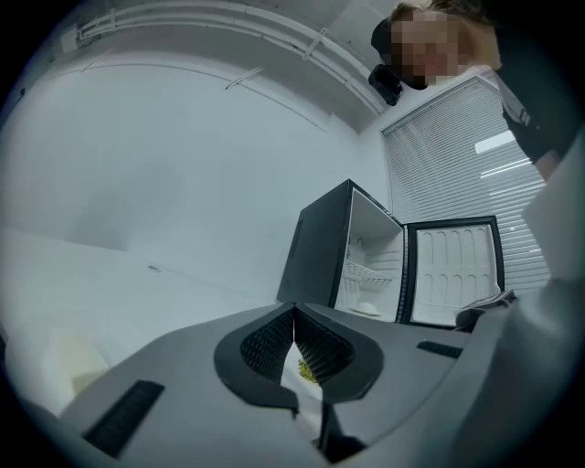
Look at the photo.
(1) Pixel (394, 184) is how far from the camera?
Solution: 32.2 inches
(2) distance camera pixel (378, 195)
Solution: 35.2 inches
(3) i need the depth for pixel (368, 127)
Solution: 48.2 inches
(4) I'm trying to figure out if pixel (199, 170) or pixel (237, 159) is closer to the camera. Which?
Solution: Pixel (199, 170)
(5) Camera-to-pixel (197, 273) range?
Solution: 20.0 inches
